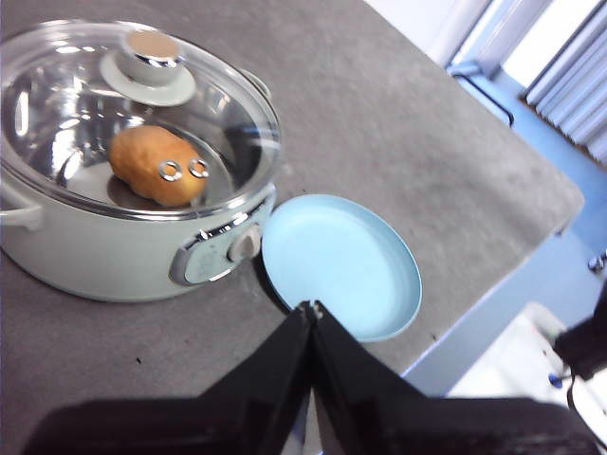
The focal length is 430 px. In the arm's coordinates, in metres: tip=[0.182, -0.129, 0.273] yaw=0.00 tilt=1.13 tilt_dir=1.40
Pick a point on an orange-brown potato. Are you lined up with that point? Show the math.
Orange-brown potato: at (156, 166)
Spot straight below the gripper: below the image
Gap right in the image ≈ -0.084 m
Gap up in the image ≈ 0.222 m
Image right, in the arm's axes = (cos(yaw), sin(yaw)) = (cos(0.00), sin(0.00)) = (1.000, 0.000)
Image up, in the arm's axes = (-sin(yaw), cos(yaw)) = (0.000, 1.000)
Move = gap right × image right + gap up × image up = -0.084 × (1.000, 0.000) + 0.222 × (0.000, 1.000) = (-0.084, 0.222) m
New position = tip + move = (0.182, -0.129) + (-0.084, 0.222) = (0.098, 0.093) m
Length of the move = √((-0.084)² + 0.222²) = 0.237 m
Lined up (within 0.02 m)? 0.237 ≥ 0.02, so no
